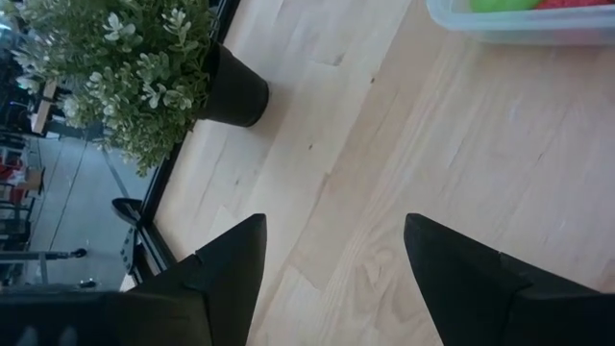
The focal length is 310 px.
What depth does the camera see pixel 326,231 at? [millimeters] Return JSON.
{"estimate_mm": 275}
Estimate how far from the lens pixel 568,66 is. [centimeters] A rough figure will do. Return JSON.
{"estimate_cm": 18}
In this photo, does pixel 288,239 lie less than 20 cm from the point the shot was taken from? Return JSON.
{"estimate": false}
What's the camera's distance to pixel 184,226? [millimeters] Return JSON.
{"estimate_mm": 441}
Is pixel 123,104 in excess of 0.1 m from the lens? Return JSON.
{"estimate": true}
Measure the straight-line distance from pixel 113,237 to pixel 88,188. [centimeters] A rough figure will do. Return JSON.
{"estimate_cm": 119}
